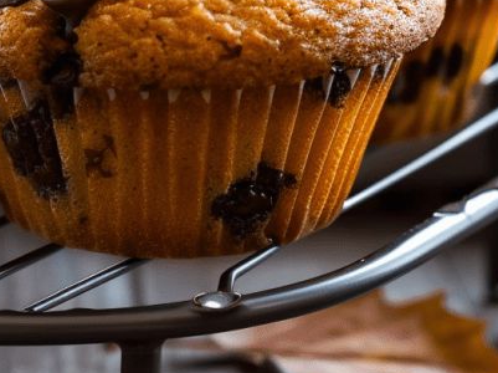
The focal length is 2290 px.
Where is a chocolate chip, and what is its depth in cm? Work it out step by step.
Pixel: (251, 199)
Edges: (225, 224), (288, 172)
Size in the image = √((288 − 225)² + (224 − 172)²) = 82 px
True size ≈ 1.3 cm
Depth = focal length × true size ÷ size in the image = 2290 × 1.3 ÷ 82 = 36.3 cm
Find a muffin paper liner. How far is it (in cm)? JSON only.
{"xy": [173, 159], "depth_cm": 34.4}
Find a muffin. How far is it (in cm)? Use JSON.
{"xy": [173, 39], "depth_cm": 33.3}
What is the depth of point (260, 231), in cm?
35.2
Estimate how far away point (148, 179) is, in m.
0.346
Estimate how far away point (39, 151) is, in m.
0.350
